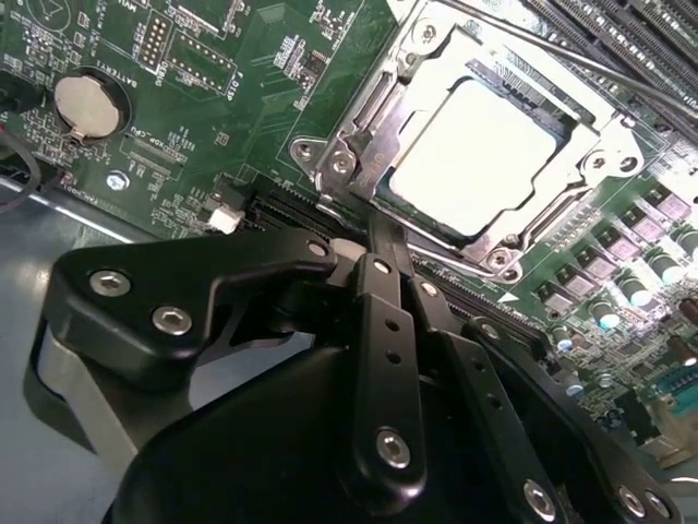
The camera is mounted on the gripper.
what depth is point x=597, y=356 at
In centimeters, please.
roughly 20.2 cm
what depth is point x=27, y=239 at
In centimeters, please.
roughly 15.0 cm
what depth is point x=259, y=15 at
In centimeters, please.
roughly 12.7 cm
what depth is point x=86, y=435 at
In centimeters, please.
roughly 6.9 cm
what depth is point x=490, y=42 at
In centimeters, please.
roughly 12.5 cm
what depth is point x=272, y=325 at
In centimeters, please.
roughly 10.7 cm
